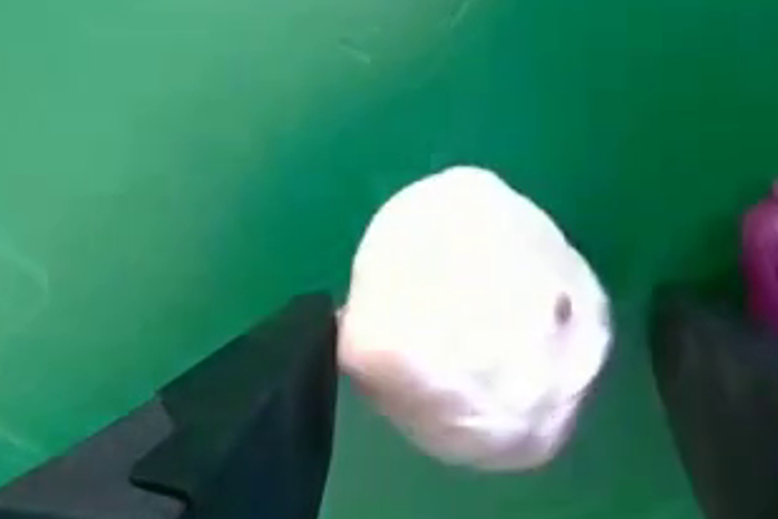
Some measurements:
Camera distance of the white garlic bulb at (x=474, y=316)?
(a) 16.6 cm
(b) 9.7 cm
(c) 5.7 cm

(b)

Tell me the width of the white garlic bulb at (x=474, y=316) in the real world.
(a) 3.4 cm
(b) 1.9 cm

(a)

